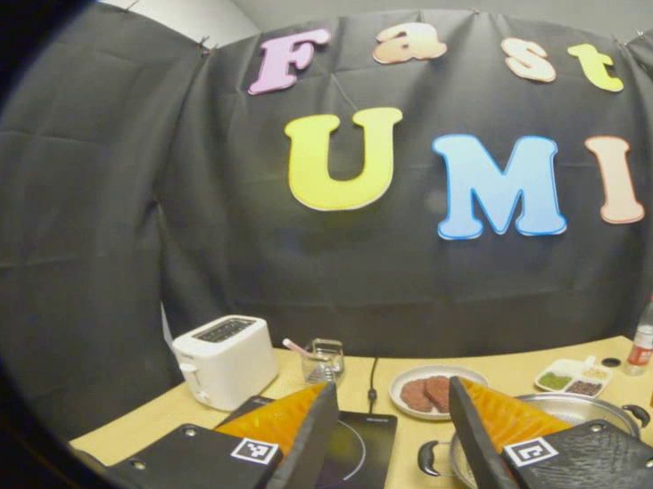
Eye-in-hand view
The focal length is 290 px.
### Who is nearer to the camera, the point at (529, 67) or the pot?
pot

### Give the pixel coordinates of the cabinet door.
Cabinet door not found

